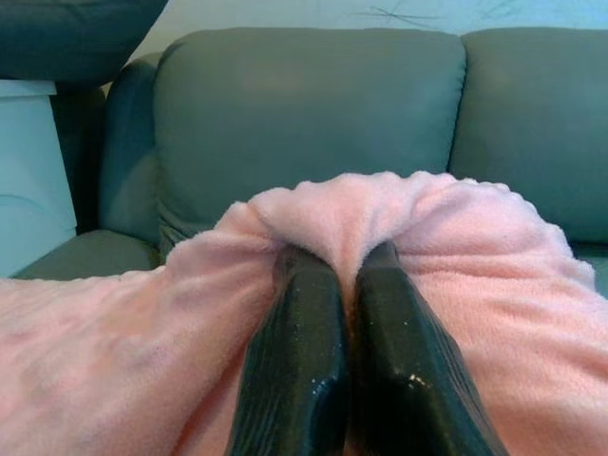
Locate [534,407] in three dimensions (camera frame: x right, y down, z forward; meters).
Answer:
(0.044, 0.035, 0.075)

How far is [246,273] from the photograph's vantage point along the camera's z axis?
106 millimetres

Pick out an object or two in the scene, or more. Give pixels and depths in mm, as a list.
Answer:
- fabric (428,238): 110 mm

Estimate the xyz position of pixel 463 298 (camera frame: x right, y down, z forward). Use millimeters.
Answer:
(40, 20, 101)

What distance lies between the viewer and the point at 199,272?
11.3 cm

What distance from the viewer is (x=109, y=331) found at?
0.126 meters

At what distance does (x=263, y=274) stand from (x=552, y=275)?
82 mm

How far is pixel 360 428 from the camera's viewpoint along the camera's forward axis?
64 millimetres

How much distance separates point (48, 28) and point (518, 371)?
73.3 centimetres

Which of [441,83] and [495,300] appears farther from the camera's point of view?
[441,83]

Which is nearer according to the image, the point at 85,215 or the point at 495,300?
the point at 495,300

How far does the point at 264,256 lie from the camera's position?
10.6 cm

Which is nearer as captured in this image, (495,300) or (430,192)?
(495,300)

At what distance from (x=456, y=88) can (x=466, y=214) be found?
603mm

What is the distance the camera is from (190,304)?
10.6 centimetres

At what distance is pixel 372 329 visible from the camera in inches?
2.48

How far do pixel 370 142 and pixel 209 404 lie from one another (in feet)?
1.890

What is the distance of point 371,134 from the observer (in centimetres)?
62.4
